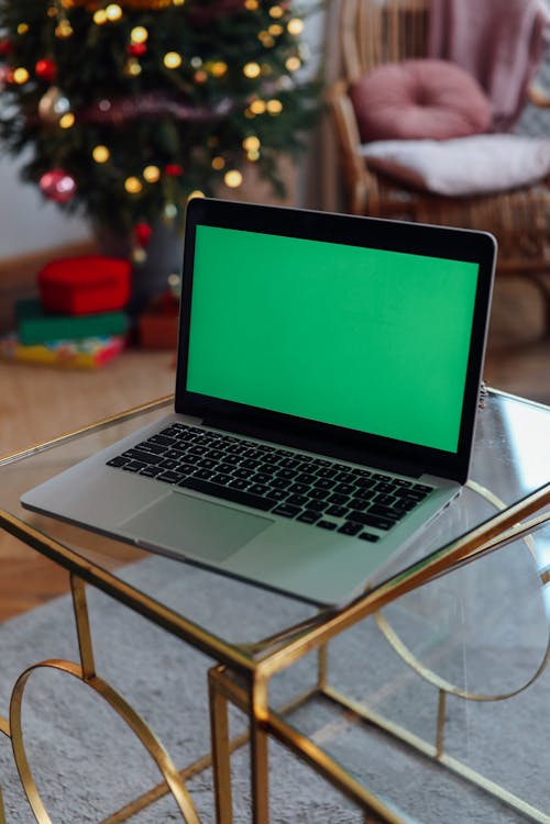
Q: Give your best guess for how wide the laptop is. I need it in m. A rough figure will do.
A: 0.3
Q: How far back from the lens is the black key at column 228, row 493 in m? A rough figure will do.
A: 1.3
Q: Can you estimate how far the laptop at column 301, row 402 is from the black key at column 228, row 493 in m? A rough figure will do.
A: 0.1
